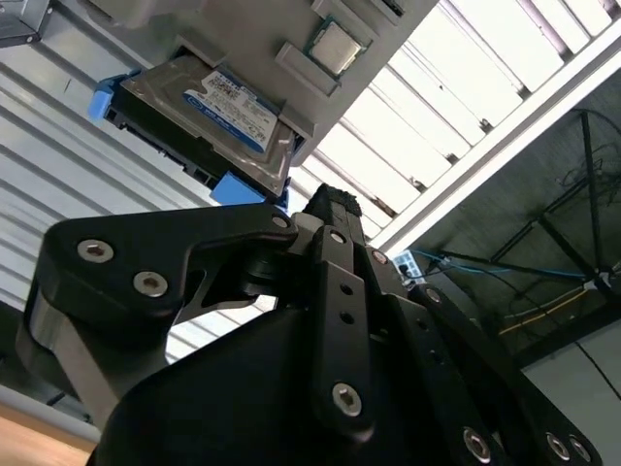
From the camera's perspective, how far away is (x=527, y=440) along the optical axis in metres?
0.076

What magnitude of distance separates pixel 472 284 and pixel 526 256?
21.4cm

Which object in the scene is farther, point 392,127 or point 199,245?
point 392,127

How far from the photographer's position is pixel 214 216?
0.101m

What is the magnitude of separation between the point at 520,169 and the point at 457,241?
12.49 inches

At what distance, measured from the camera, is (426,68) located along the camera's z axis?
0.327m

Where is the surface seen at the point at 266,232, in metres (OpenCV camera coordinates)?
(-0.012, 0.000, 0.105)

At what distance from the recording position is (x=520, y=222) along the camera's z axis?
1.334 metres

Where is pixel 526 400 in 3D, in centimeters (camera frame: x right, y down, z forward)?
(4.9, 3.8, 8.5)

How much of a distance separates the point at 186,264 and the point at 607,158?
4.933 feet

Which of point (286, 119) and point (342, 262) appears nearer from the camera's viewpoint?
point (342, 262)

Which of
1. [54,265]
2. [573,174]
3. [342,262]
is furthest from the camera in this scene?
[573,174]

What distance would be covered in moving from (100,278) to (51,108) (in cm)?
37.6

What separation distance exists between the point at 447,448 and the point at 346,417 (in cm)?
1.7

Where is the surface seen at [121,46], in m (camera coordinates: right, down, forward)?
(-0.161, -0.159, 0.327)

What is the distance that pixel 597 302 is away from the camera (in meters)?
1.458

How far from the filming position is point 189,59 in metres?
0.279

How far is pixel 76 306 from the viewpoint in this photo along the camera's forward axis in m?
0.068

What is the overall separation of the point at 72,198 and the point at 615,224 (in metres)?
1.601

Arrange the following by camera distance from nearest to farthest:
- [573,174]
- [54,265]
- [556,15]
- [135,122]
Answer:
[54,265] → [135,122] → [556,15] → [573,174]

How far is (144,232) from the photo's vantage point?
8.4 cm

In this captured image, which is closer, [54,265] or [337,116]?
[54,265]

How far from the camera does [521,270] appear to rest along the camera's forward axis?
1.193 metres
